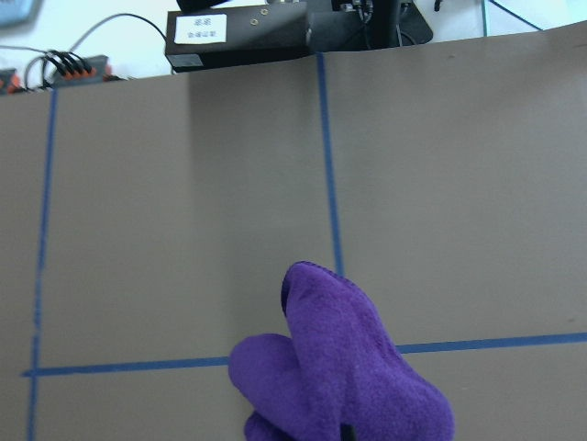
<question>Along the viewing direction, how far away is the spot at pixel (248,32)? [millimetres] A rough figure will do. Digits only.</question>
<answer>656</answer>
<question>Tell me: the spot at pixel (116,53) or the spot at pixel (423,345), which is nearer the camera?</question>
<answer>spot at pixel (423,345)</answer>
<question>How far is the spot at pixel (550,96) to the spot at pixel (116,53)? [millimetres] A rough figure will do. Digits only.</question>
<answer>695</answer>
